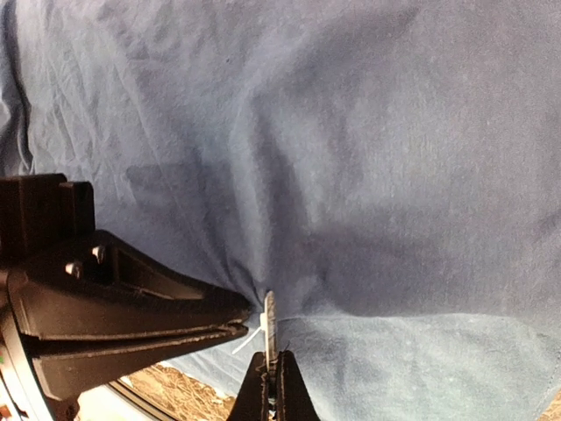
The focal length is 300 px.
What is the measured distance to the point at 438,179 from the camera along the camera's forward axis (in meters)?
0.092

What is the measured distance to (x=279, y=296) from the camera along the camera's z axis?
0.419 feet

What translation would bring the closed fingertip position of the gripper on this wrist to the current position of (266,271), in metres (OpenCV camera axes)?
(-0.003, -0.026, 0.033)

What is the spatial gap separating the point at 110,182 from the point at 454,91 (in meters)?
0.181

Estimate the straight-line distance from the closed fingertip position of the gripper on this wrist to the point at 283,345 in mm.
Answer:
48

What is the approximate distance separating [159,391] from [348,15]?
12.51 inches

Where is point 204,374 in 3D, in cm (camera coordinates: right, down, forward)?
(-4.9, 11.6, 19.0)

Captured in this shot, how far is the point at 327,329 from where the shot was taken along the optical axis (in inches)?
5.04

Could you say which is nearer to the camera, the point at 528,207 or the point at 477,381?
the point at 528,207

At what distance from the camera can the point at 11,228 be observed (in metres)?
0.082

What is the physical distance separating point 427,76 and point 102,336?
0.135 meters

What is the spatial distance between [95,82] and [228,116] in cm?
10.1

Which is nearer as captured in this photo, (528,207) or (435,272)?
(528,207)

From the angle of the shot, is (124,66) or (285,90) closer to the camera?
(285,90)

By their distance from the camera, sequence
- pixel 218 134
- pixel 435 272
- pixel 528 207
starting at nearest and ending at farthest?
pixel 528 207
pixel 435 272
pixel 218 134

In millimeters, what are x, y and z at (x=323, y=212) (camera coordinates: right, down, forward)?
(19, 1, 113)

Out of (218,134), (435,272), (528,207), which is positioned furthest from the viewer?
(218,134)

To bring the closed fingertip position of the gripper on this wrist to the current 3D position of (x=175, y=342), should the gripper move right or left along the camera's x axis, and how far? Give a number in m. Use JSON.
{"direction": "left", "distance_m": 0.033}

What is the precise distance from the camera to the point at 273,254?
0.125m

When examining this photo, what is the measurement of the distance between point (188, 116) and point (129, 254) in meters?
0.066

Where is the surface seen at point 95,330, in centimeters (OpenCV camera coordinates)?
(-5.6, 3.7, 7.8)

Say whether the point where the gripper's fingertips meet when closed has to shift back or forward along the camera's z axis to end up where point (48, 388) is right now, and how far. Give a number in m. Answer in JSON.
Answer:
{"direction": "back", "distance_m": 0.023}

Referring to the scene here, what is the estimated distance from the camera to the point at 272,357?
8.8cm

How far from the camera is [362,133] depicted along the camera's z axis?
0.099m

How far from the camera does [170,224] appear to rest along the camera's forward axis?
0.488 feet

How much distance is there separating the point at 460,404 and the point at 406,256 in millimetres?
95

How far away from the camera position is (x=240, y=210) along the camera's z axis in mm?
127
